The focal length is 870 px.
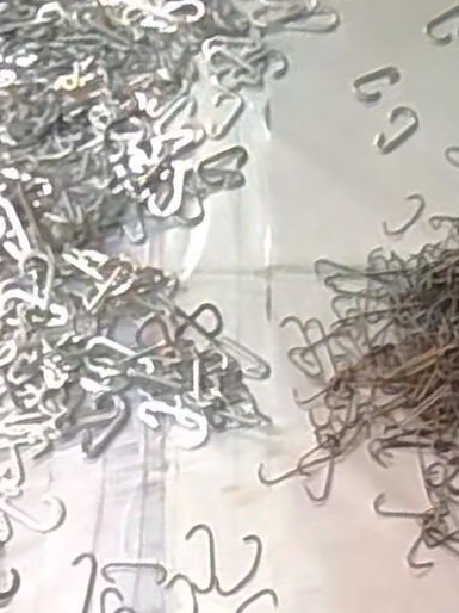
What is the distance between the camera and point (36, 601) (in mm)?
391

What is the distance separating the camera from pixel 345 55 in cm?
58.0

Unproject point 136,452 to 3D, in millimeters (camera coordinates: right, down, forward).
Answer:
(-47, 74, 433)

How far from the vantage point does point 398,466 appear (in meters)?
0.430

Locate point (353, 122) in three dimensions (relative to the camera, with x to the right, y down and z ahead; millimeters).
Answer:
(76, -110, 551)

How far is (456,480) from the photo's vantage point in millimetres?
426

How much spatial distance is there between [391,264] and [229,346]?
4.01 inches

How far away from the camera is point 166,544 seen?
40.6 centimetres

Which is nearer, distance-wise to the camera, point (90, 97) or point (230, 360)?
point (230, 360)

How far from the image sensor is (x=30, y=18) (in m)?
0.575

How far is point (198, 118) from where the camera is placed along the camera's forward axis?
54.8cm

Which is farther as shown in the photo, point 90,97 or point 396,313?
point 90,97

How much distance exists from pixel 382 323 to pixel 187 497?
14.2 cm

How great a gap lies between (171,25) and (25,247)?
0.624 feet

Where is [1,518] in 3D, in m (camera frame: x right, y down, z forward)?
(-0.110, 0.102, 0.413)

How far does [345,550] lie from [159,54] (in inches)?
13.01

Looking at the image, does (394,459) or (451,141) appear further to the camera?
(451,141)

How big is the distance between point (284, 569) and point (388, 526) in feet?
0.182

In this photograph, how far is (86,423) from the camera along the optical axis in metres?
0.439

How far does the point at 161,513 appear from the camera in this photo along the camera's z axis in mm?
416

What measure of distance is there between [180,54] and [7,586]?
34.2 centimetres
